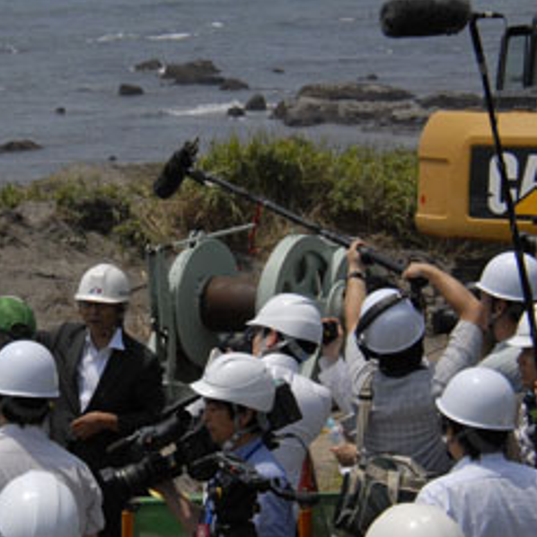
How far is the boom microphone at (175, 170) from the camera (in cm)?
983.6
